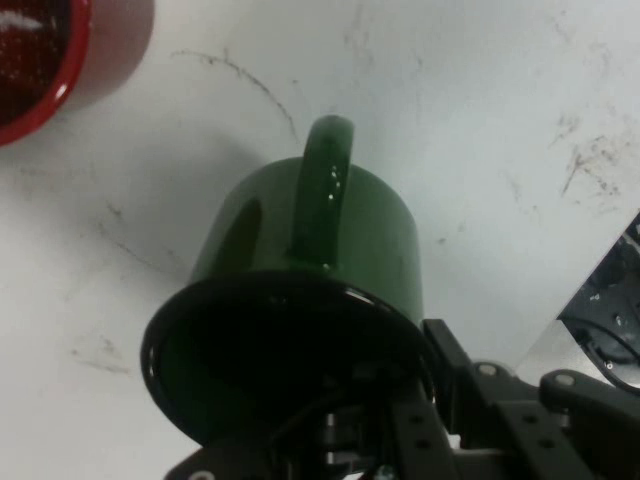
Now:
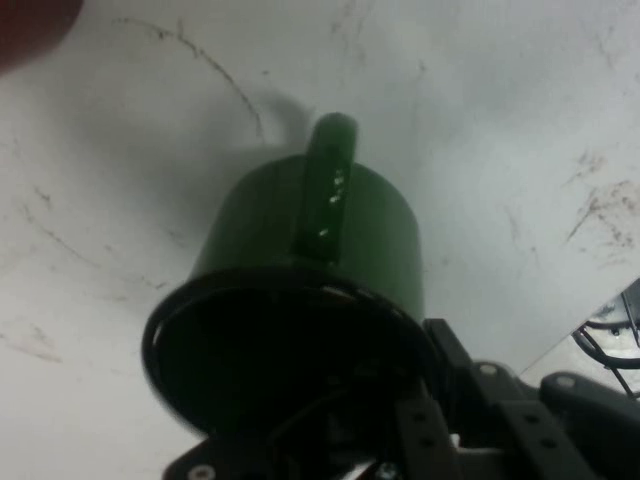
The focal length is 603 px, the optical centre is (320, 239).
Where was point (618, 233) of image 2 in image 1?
[604, 183]
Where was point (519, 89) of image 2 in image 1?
[499, 69]
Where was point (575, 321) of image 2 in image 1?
[583, 272]
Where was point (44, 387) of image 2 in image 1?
[113, 402]
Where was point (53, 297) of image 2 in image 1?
[122, 307]
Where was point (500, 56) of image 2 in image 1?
[480, 45]
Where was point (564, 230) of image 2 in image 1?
[557, 187]
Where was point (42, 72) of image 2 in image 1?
[115, 103]
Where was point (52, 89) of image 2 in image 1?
[123, 117]
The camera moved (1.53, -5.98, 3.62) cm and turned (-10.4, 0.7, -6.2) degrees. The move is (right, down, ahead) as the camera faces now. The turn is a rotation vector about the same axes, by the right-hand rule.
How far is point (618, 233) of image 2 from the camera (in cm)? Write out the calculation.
Match in image 1: (604, 183)
Lens distortion: small
Corrected for the turn = (604, 183) rotated by (10.4, -0.7, 6.2) degrees = (614, 102)
Parallax in y = 102 - 233 = -131 px
Pixels from centre = 102 - 239 = -137 px
Depth = (focal length · move down - pixels from centre · move ahead) / parallax = (603 · (-5.98) - (-137) · 3.62) / (-131) = (-3605.94 - (-495.94)) / (-131) = -3110 / (-131) = 23.7 cm
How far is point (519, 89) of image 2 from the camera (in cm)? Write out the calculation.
Match in image 1: (499, 69)
Lens distortion: small
Corrected for the turn = (499, 69) rotated by (10.4, -0.7, 6.2) degrees = (528, -34)
Parallax in y = -34 - 89 = -123 px
Pixels from centre = -34 - 239 = -273 px
Depth = (focal length · move down - pixels from centre · move ahead) / parallax = (603 · (-5.98) - (-273) · 3.62) / (-123) = (-3605.94 - (-988.26)) / (-123) = -2617.68 / (-123) = 21.3 cm
